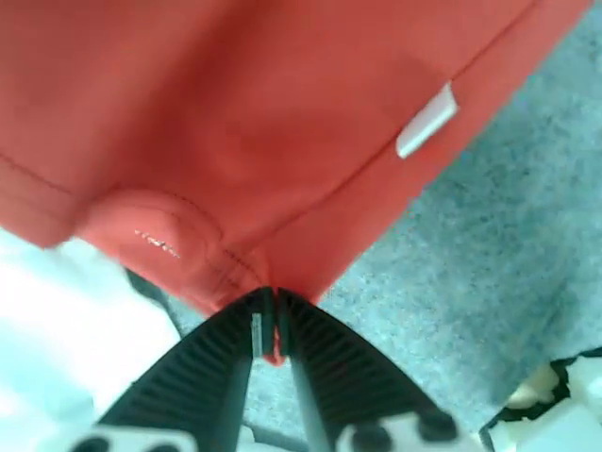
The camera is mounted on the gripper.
hey which is further back, pixel (175, 29) or pixel (336, 376)
Answer:
pixel (175, 29)
I'd like the distance from the camera to pixel (580, 101). A rough figure will do.
Answer:
~155 mm
What's the distance from my viewpoint to pixel (532, 291)? A rough figure will do.
Answer:
~197 mm
Relative to the camera, is pixel (460, 381) nearer than pixel (215, 363)?
Answer:
nope
Let me know the depth of pixel (63, 292). A rough figure will do.
Answer:
~136 mm
